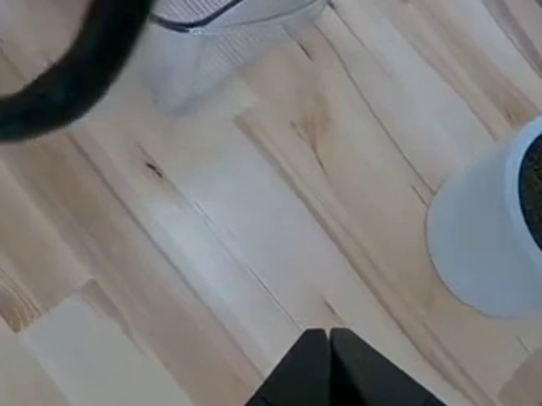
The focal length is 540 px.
To grasp the green plant at (534, 224), the jaws have to slide right.
Along the tool axis, the green plant at (534, 224) sits beyond the tool tip by 15 centimeters.
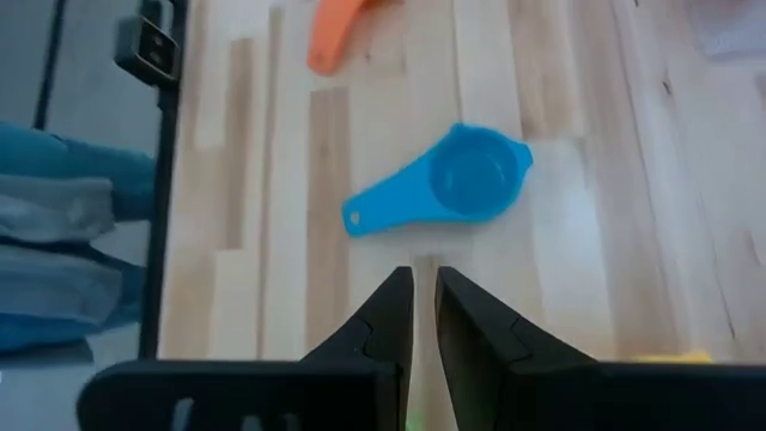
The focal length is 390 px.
To grasp the teal cup at (461, 186), the jaws have to slide right.
Along the tool axis, the teal cup at (461, 186) sits beyond the tool tip by 19 centimeters.
